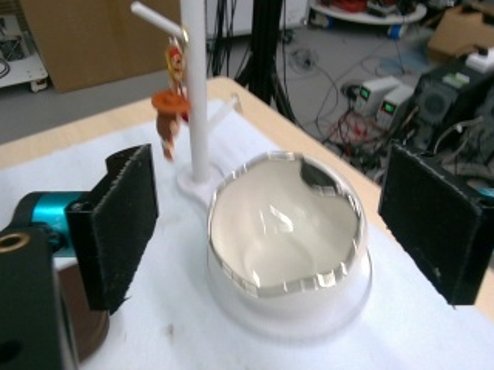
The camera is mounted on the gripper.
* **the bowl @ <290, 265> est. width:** 11.9 cm
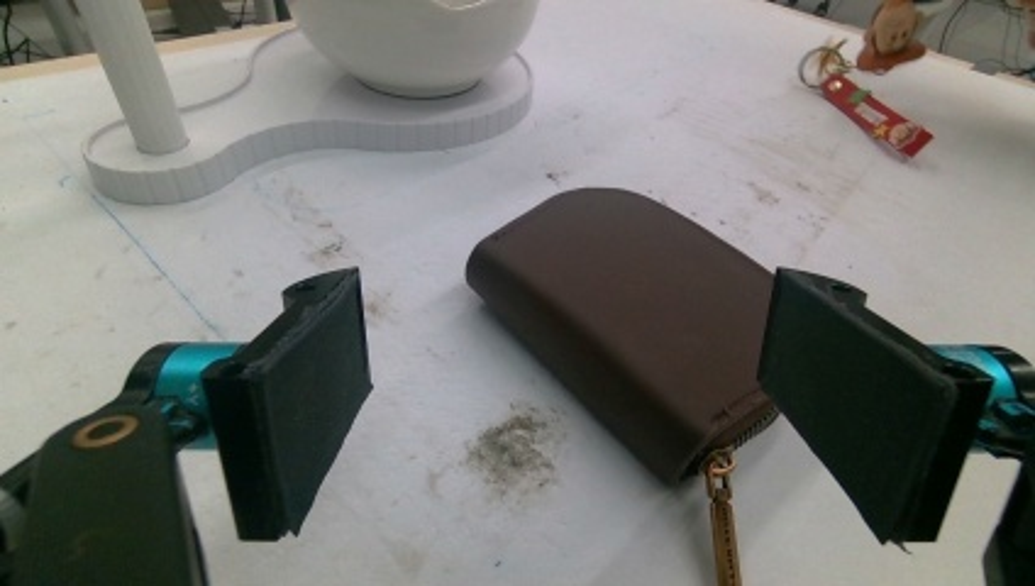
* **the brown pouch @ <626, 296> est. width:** 11.0 cm
